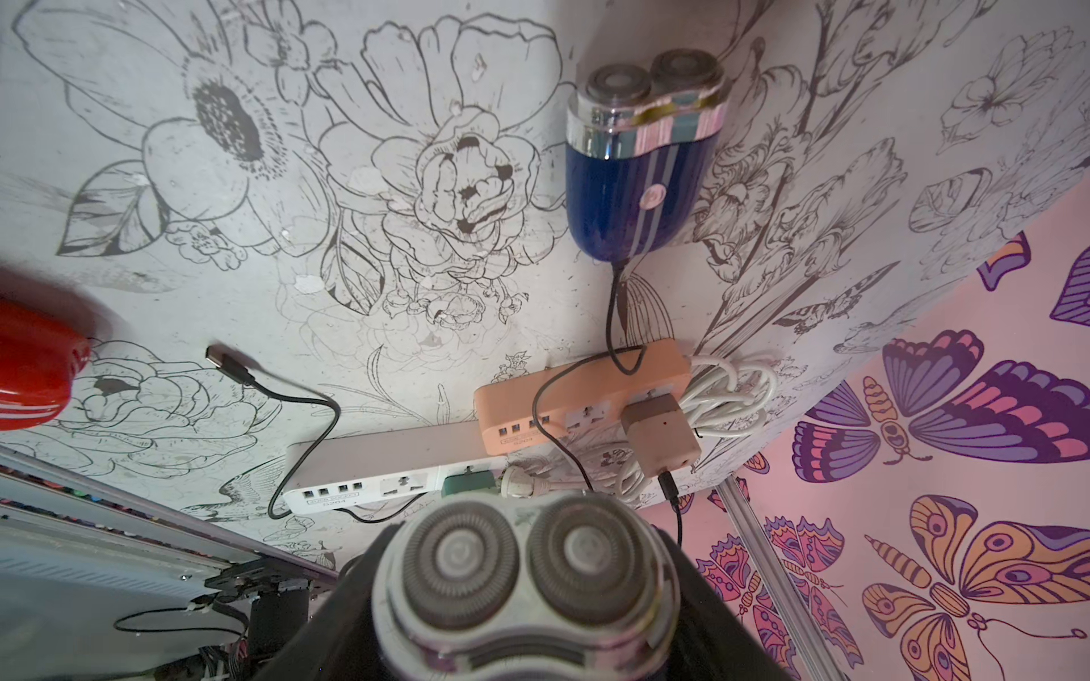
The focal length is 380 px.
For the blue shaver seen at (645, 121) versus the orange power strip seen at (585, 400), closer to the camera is the blue shaver.
